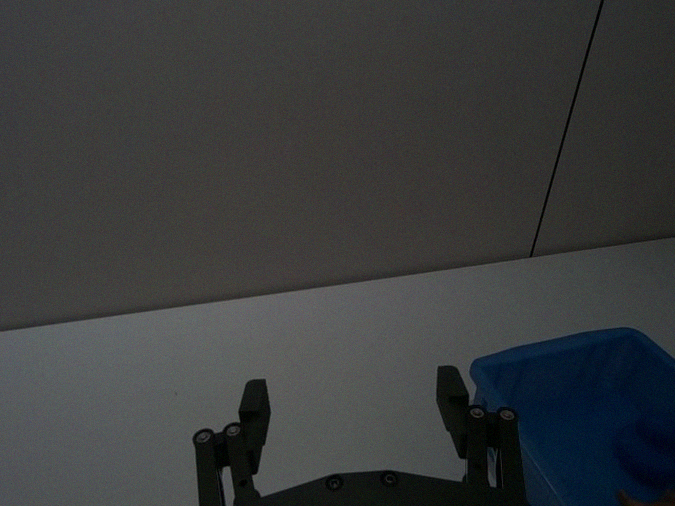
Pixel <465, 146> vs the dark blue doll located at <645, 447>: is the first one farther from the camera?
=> yes
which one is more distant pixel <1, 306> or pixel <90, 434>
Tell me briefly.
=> Pixel <1, 306> is farther.
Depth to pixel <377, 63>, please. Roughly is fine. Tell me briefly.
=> It's roughly 43 centimeters from the lens.
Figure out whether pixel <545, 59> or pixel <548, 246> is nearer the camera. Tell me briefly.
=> Pixel <545, 59>.
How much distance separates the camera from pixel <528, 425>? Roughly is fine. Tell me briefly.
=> Approximately 37 centimeters.
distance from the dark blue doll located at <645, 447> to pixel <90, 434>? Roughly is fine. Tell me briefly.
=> Approximately 47 centimeters.
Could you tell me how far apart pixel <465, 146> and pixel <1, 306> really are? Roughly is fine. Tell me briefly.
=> Around 57 centimeters, point to point.
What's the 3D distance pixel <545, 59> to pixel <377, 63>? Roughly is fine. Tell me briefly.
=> It comes to 20 centimeters.
